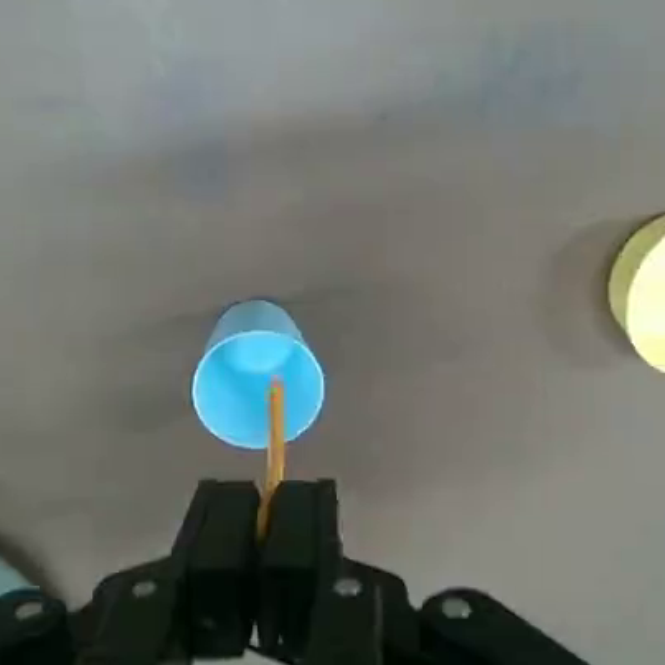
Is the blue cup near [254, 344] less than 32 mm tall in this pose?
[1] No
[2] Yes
[1] No

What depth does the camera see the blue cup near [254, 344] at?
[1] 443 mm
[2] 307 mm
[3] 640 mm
[1] 443 mm

